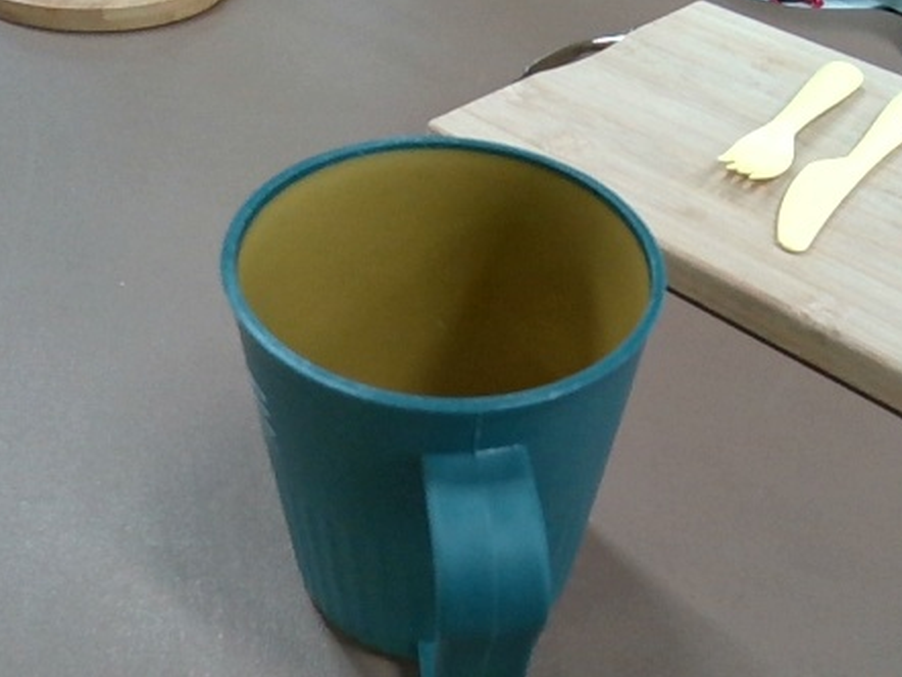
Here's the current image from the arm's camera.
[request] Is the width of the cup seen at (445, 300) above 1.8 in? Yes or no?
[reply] Yes
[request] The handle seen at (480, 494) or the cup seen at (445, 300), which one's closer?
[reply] The handle, I think.
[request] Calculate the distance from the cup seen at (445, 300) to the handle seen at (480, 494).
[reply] That's roughly 9.1 cm.
